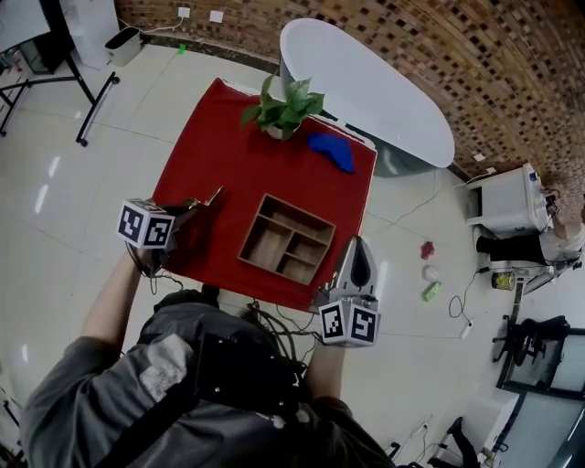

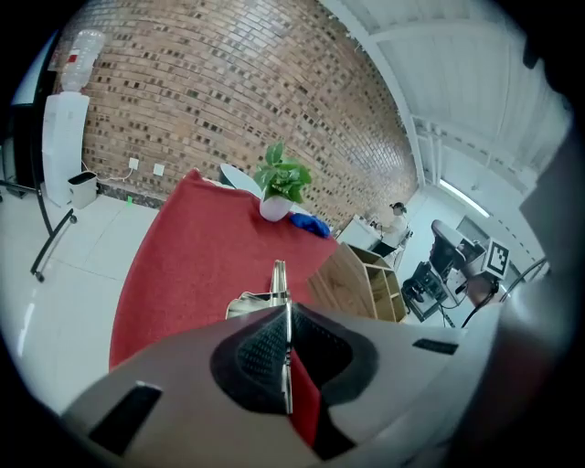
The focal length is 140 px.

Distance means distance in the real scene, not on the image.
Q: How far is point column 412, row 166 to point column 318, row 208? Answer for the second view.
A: They're about 2.775 metres apart.
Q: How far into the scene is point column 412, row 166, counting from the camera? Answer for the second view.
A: Close to 2.583 metres.
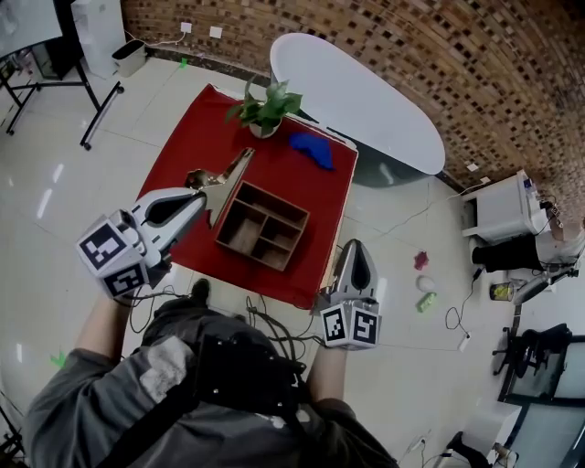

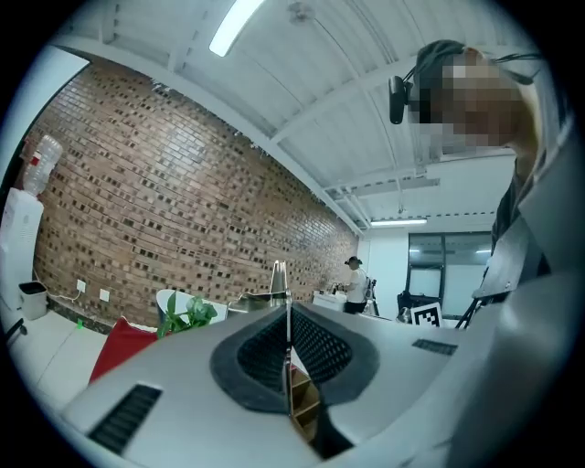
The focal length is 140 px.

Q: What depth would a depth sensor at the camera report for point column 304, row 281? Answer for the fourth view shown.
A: 2.534 metres, roughly.
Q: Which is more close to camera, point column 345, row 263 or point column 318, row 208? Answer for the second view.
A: Closer: point column 345, row 263
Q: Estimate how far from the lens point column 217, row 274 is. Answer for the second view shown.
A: Looks like 0.214 metres.
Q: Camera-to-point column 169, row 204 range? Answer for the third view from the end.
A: The camera is 0.252 metres from point column 169, row 204.
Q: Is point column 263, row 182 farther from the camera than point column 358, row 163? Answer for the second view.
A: No
